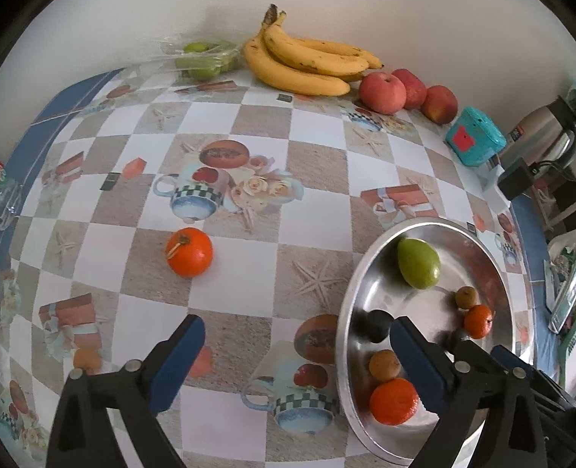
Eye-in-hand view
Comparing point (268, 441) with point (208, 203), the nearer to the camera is point (268, 441).
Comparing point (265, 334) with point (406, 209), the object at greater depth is point (406, 209).
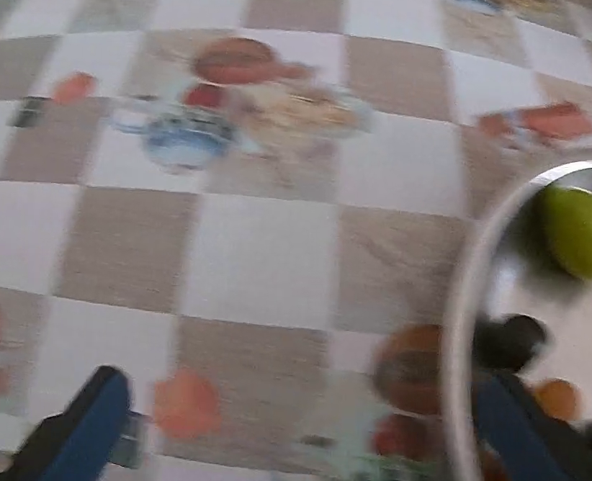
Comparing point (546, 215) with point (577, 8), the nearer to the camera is point (546, 215).
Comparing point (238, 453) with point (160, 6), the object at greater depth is point (160, 6).
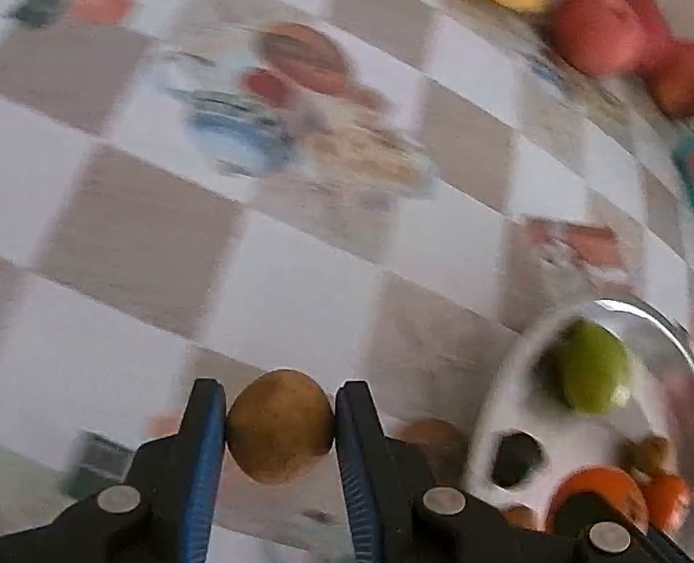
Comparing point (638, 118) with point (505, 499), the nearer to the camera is point (505, 499).
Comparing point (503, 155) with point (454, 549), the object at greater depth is point (503, 155).
